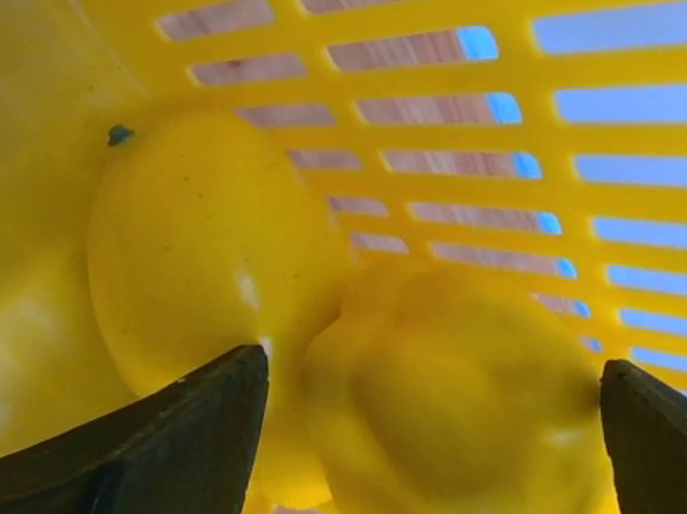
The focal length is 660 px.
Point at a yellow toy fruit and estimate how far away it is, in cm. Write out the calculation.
Position in the image: (215, 254)
Edge pixels: (92, 293), (333, 316)
Size in pixels = √((333 − 92)² + (316 − 293)²) = 242 px
Actual size ≈ 5.8 cm
Depth = focal length × actual size / size in pixels = 660 × 5.8 / 242 = 15.8 cm
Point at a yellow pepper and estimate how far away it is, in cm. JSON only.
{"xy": [449, 393], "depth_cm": 12.9}
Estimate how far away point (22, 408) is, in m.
0.165
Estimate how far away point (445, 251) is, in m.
0.170
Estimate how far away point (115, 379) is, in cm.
18.2
